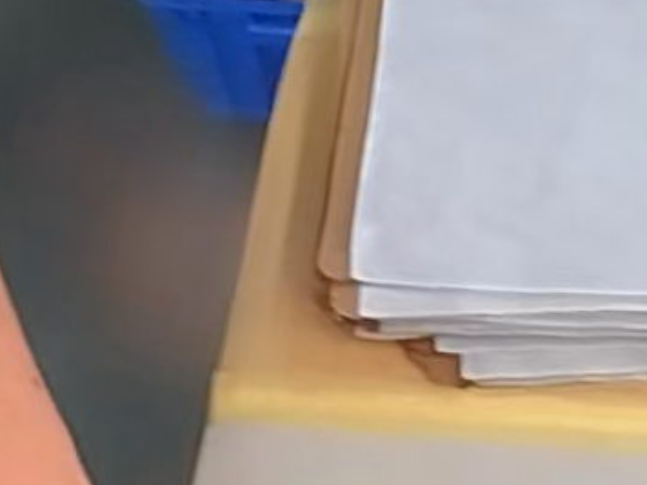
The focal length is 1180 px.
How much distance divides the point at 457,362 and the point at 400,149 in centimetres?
7.5

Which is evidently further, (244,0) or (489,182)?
(244,0)

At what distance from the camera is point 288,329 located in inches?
14.70

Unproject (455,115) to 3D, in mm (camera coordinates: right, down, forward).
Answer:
(44, -43, 393)

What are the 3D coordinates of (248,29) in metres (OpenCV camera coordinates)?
(-0.082, -0.232, 1.289)

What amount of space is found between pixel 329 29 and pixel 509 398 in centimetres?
17.2

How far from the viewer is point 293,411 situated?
355 mm

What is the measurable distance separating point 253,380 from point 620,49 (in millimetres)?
167

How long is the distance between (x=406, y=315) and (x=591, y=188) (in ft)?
0.240

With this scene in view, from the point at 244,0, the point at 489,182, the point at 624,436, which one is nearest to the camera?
the point at 624,436

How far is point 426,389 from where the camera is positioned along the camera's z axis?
35.2 cm

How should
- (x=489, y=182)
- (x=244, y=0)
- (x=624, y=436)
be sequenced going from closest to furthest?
(x=624, y=436) < (x=489, y=182) < (x=244, y=0)

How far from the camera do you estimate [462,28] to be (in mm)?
420

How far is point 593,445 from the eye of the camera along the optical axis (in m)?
0.338

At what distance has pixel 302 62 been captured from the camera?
448 millimetres

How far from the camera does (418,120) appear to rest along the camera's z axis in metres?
0.393

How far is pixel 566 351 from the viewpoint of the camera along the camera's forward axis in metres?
0.347

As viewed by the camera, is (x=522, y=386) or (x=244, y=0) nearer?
(x=522, y=386)

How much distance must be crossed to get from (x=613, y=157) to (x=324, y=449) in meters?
0.129

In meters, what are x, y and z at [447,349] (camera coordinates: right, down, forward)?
(0.037, 0.032, 0.354)

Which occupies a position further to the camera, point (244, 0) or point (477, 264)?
point (244, 0)

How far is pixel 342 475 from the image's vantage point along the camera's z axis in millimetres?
343

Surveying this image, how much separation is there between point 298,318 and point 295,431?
0.039 metres
